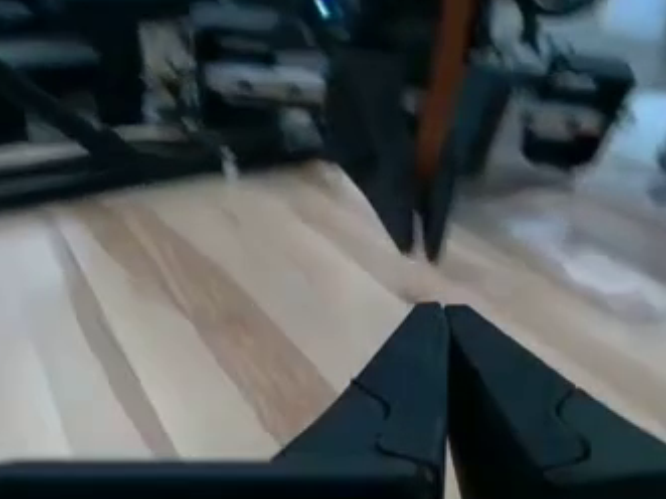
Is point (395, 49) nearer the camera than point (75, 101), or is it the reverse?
point (395, 49)

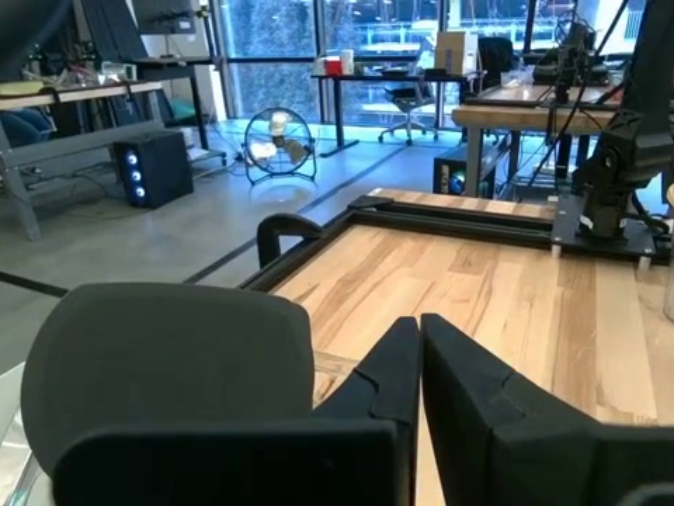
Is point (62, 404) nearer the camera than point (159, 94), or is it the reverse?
point (62, 404)

